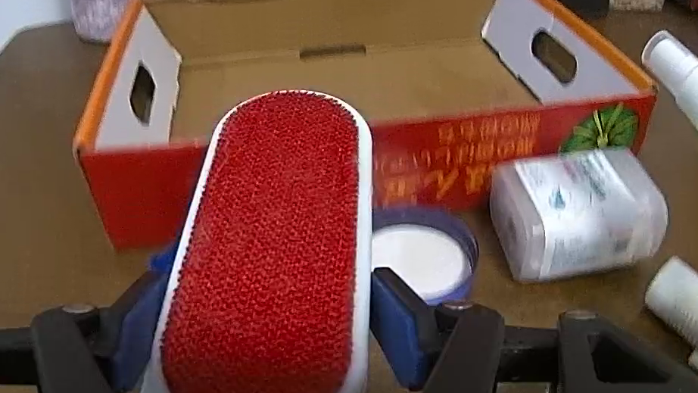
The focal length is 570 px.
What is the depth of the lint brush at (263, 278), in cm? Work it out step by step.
Real size: about 5.1 cm
Endpoints: (174, 259), (370, 301)
Apparent size = sqrt((370 - 174)^2 + (301 - 259)^2) = 200 px
Distance from the camera = focal length * real size / apparent size = 570 * 5.1 / 200 = 14.5 cm
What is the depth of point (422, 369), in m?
0.100
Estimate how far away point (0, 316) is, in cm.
27.2
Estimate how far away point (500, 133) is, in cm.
27.8
